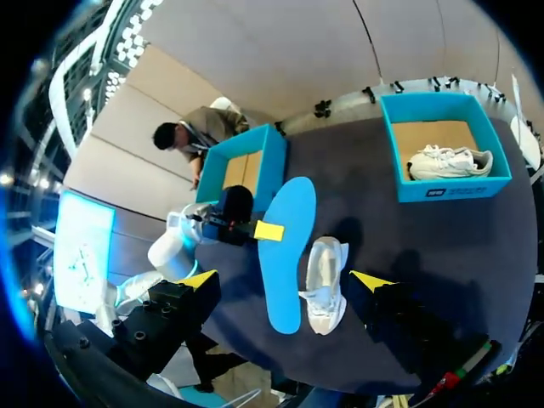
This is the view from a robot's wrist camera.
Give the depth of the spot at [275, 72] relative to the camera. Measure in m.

Its depth is about 1.189 m.

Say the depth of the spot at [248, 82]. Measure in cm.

Looks like 126.1 cm.

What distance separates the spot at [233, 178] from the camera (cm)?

It's about 84.5 cm away.

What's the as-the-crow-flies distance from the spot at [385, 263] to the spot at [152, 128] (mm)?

About 2527 mm, straight-line.

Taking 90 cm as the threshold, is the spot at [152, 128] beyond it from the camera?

yes

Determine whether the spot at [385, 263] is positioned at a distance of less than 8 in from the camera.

no

